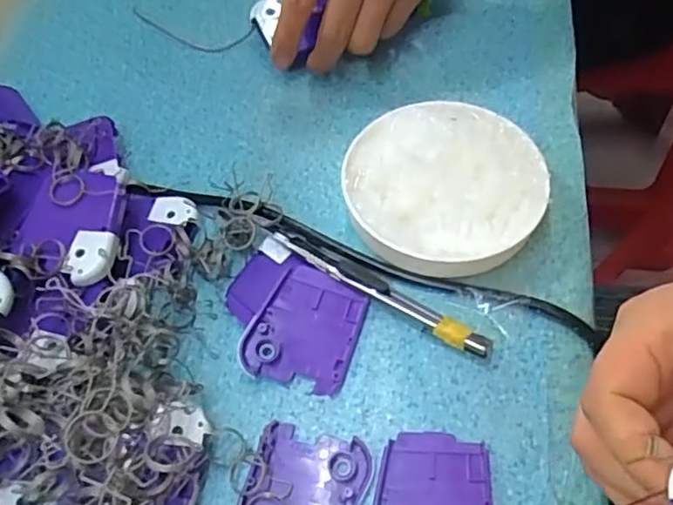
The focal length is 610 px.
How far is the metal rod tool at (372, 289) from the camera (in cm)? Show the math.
Opposite edges: (277, 232), (489, 353)
True size parallel to the image plane ≈ 12.6 cm
Size in the image = √((489 - 277)² + (353 - 232)²) = 244 px
Depth = focal length × true size / size in the image = 610 × 12.6 / 244 = 31.5 cm
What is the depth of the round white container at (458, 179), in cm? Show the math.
Opposite edges: (341, 186), (550, 186)
True size parallel to the image plane ≈ 11.6 cm
Size in the image = 550 - 341 = 209 px
Depth = focal length × true size / size in the image = 610 × 11.6 / 209 = 33.9 cm
